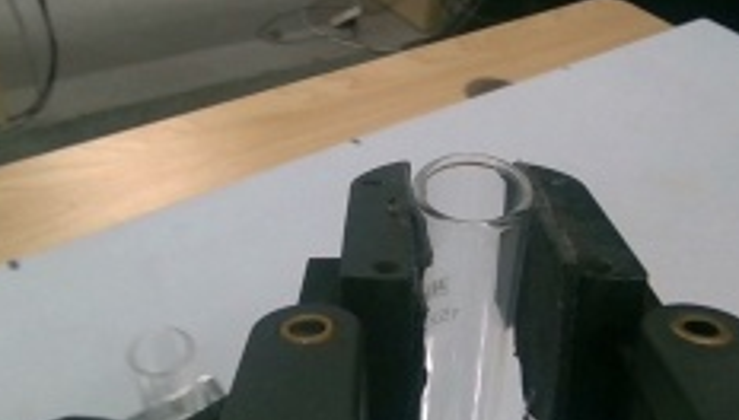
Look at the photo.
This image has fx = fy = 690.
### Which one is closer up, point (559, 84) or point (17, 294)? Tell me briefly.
The nearer one is point (17, 294).

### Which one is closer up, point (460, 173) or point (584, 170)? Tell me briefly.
The nearer one is point (460, 173).

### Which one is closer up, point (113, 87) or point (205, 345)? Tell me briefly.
The nearer one is point (205, 345).

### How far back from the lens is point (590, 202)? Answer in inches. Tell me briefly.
Looks like 3.7 inches.

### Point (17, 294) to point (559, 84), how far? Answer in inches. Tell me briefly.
It's about 15.0 inches.

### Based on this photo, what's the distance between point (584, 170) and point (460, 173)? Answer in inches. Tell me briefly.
That's roughly 13.9 inches.

